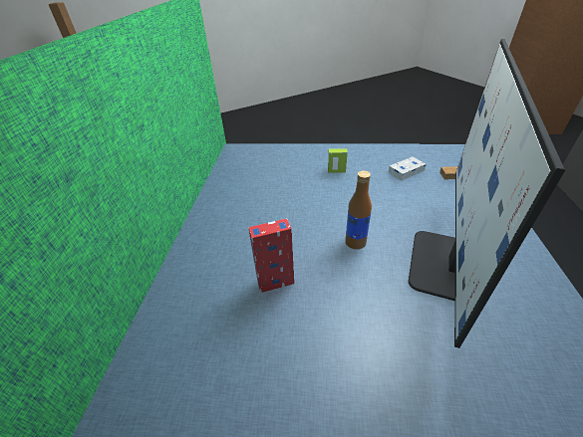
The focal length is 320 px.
From the camera's point of view, which is nearer: the monitor at (x=489, y=197) or the box at (x=337, y=160)? The monitor
How far is the spot at (x=368, y=212) from me, looking through this camera, in centimetres? 82.5 cm
what depth is the bottle at (x=359, y=213) at
Measure in centimetres. 82.1 cm
Estimate the camera's range to the spot at (x=42, y=434). Measure in centimetres. 51.5 cm
